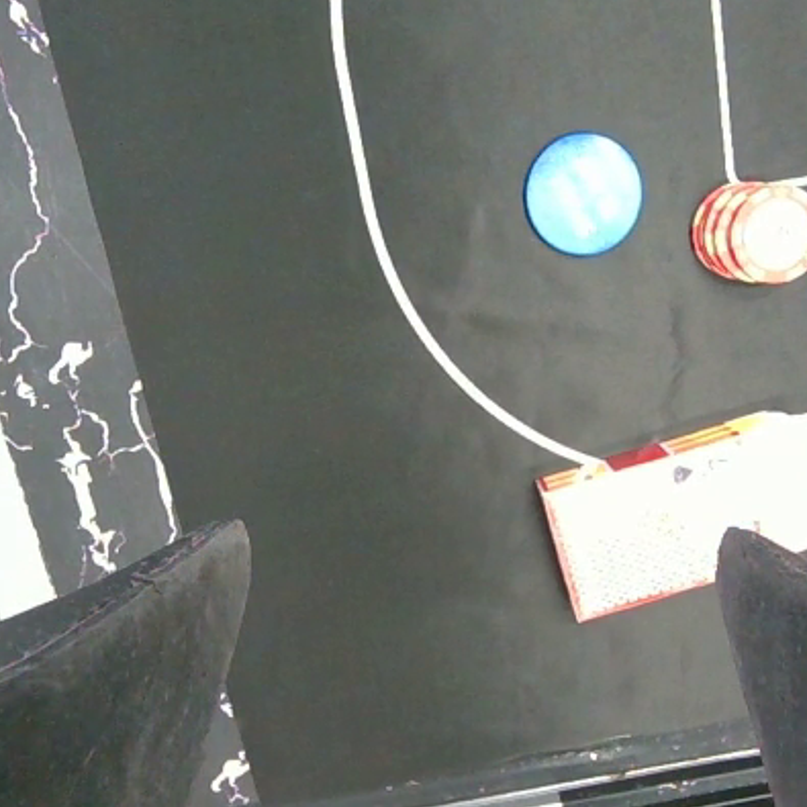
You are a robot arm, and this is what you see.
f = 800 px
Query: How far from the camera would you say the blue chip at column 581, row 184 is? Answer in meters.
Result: Around 0.330 m
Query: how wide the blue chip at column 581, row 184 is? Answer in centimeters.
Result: Around 4.8 cm
